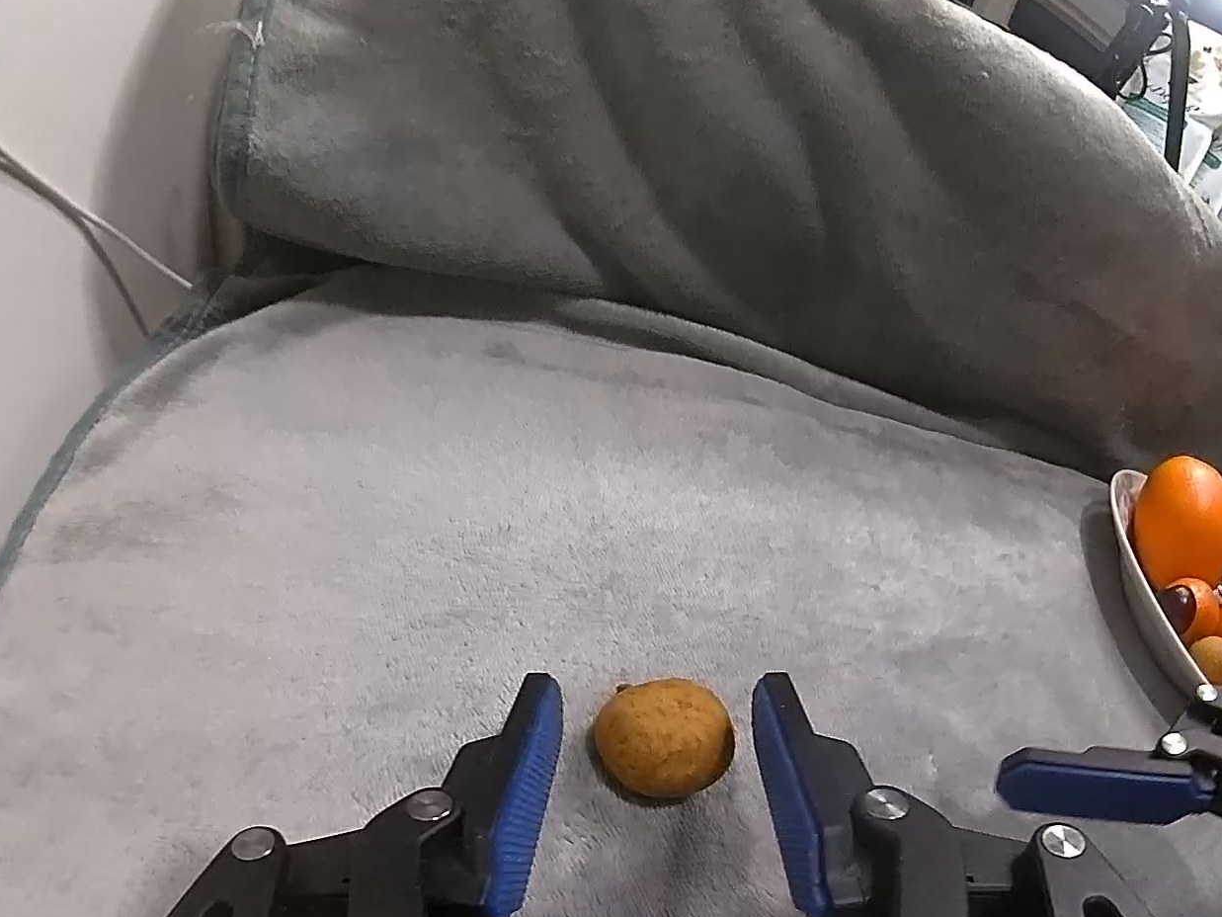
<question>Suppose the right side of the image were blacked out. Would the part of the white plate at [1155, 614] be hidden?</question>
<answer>yes</answer>
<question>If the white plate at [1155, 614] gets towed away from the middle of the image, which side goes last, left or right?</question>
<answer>left</answer>
